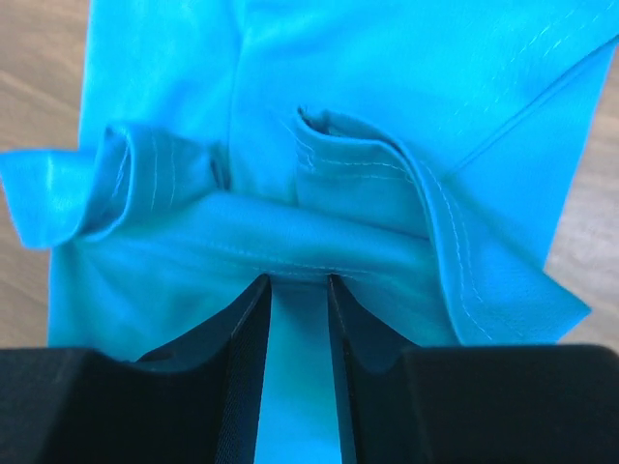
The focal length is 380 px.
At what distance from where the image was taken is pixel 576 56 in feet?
0.439

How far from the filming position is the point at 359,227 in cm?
15.2

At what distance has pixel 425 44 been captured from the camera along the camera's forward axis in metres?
0.147

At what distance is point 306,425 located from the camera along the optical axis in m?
0.171

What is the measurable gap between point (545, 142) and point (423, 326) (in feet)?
0.275

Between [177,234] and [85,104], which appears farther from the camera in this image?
[85,104]

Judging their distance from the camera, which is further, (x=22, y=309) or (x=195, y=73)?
(x=22, y=309)

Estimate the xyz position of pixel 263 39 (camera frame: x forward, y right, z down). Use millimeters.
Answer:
(161, -21, -83)

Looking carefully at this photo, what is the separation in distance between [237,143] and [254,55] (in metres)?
0.038

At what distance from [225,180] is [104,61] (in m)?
0.091

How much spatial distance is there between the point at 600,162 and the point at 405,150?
0.071 metres

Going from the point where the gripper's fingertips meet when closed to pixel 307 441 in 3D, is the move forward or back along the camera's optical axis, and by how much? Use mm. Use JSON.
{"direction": "forward", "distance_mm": 22}

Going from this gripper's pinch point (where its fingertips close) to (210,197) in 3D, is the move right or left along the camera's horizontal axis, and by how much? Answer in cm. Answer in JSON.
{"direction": "left", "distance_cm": 3.7}

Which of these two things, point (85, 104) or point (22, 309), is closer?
point (85, 104)

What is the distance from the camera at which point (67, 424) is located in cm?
3.4

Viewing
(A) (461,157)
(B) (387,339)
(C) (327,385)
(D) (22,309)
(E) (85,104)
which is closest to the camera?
(B) (387,339)

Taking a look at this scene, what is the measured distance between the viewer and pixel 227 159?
0.551ft

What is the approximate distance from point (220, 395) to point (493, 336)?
111 mm

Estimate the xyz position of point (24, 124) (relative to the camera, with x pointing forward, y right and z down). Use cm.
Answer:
(20.8, -16.0, -6.1)

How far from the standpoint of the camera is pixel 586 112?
136 millimetres

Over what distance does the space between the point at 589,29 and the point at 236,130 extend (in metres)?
0.137

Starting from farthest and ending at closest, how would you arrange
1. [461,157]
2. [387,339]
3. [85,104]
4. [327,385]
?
[85,104]
[327,385]
[461,157]
[387,339]

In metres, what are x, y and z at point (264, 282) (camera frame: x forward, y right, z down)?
(0.137, -0.017, 0.018)

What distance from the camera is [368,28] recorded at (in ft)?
0.498

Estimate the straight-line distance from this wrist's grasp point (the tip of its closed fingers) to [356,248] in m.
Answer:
0.027

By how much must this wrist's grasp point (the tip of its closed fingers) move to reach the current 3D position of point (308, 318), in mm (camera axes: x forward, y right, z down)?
(14, 4, 17)

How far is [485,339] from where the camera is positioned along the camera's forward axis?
0.462 ft
